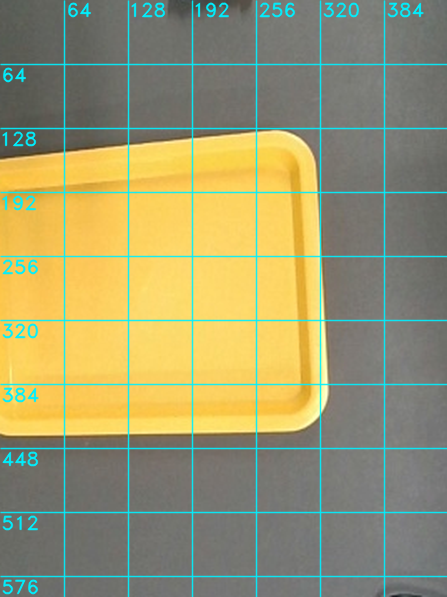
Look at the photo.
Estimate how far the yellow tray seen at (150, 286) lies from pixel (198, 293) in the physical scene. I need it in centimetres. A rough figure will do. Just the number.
5
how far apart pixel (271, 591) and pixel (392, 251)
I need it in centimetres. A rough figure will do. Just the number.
33
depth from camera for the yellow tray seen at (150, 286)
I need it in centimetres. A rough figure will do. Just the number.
61
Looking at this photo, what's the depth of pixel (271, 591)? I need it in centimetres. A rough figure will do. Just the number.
59
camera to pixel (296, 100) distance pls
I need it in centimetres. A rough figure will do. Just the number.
60
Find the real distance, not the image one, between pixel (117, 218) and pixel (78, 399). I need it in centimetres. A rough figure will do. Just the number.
18
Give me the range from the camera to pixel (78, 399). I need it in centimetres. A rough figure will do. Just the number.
62
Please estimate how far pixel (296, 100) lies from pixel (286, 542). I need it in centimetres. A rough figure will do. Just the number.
41
